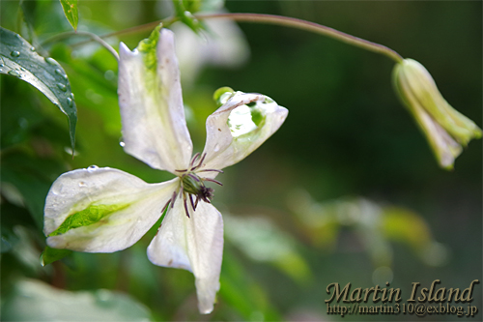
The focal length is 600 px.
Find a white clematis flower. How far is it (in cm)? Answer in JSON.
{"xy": [169, 149], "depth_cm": 14.9}
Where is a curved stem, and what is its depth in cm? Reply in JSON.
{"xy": [305, 27], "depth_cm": 18.9}
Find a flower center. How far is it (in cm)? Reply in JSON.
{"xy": [194, 184], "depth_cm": 15.3}
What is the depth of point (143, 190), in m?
0.151
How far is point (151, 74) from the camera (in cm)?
14.0
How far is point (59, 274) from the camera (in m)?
0.246
